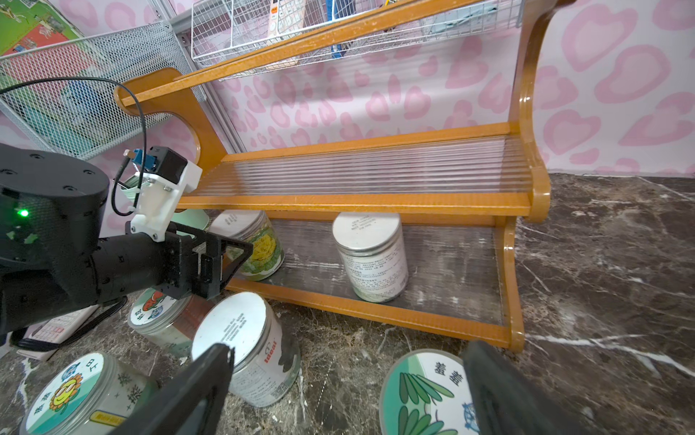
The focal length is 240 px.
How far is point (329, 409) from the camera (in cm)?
27.4
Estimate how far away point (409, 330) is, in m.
0.311
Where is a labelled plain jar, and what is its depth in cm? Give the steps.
Pixel: (367, 234)
Edges: (342, 260), (404, 251)
Size in the image = sqrt((404 - 342)^2 + (260 - 251)^2) = 63 px
Physical size ≈ 7.6 cm
Depth = focal length * physical size / size in the image = 240 * 7.6 / 63 = 29.0 cm
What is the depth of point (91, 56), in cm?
51.1
